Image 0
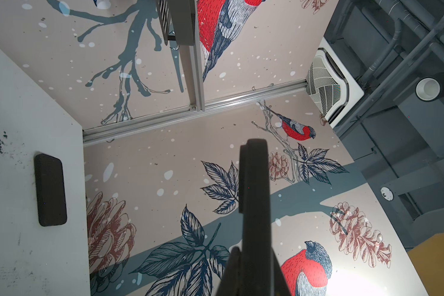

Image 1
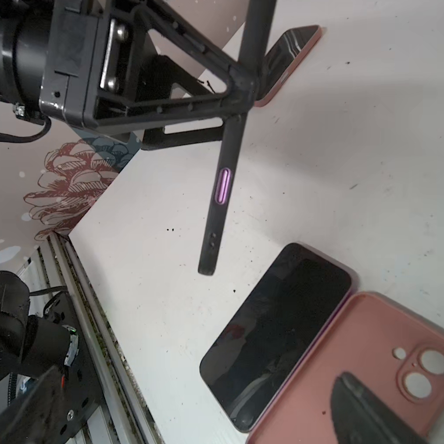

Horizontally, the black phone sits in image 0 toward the left.
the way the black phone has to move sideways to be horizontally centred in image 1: left.
